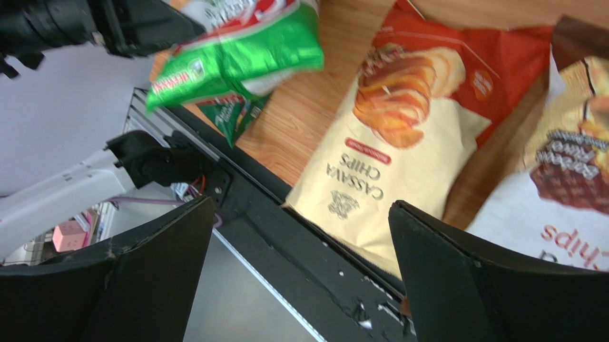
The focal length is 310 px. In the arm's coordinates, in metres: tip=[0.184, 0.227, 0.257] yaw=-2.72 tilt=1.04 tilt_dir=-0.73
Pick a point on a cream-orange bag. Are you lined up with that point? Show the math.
Cream-orange bag: pixel (401, 142)
Going straight down, the gripper lands at: (425, 188)
Gap right in the picture ≈ -0.001 m
Gap up in the picture ≈ 0.045 m
Picture right, in the arm's axes = (cos(yaw), sin(yaw)) = (cos(-2.72), sin(-2.72)) = (-0.912, -0.409)
Picture up, in the arm's axes = (-sin(yaw), cos(yaw)) = (0.409, -0.912)
Move = gap right × picture right + gap up × picture up = -0.001 × (-0.912, -0.409) + 0.045 × (0.409, -0.912) = (0.019, -0.041) m
New position = tip + move = (0.184, 0.227) + (0.019, -0.041) = (0.203, 0.186) m
Length of the move = √(0.019² + (-0.041)²) = 0.045 m
Lined up (within 0.02 m)? 0.045 ≥ 0.02, so no
